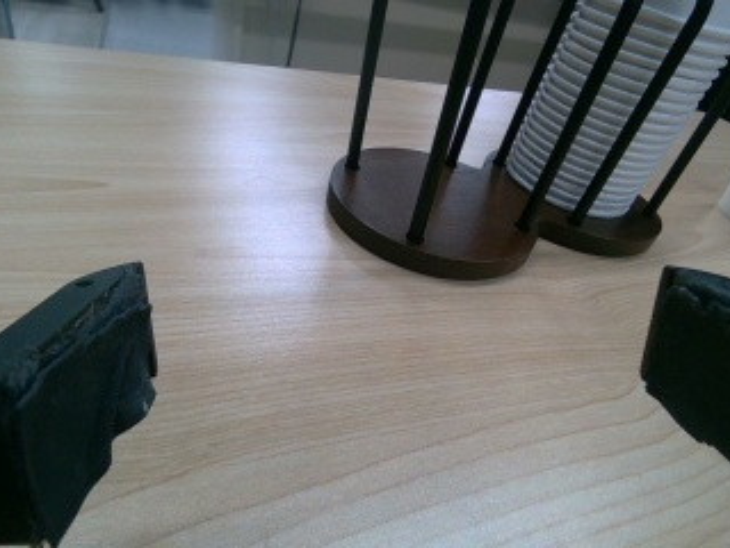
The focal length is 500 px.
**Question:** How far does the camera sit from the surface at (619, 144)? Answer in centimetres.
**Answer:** 23.7 cm

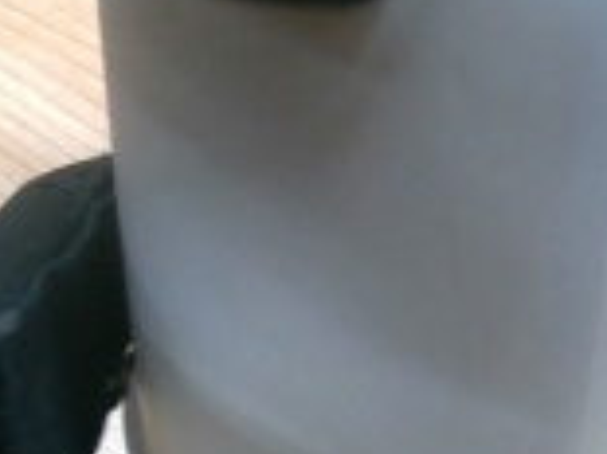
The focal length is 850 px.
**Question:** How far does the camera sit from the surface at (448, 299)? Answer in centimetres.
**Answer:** 6.2 cm

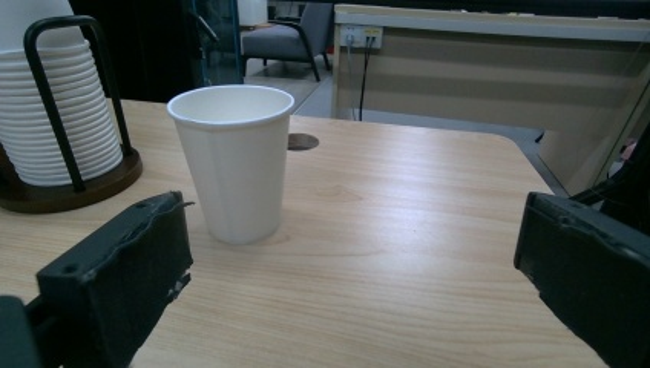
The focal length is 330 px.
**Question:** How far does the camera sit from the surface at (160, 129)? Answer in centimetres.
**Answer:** 39.7 cm

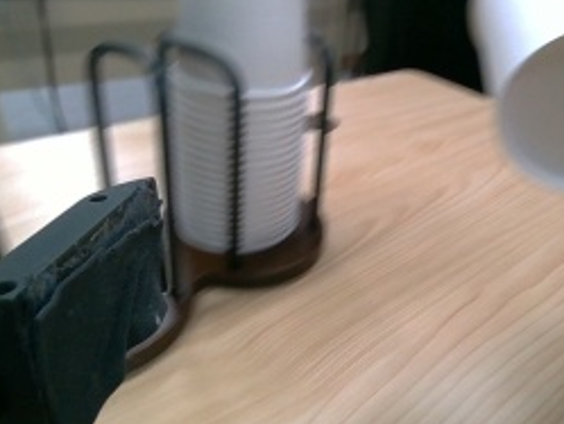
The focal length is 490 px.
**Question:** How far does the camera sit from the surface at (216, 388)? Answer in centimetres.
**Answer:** 23.4 cm

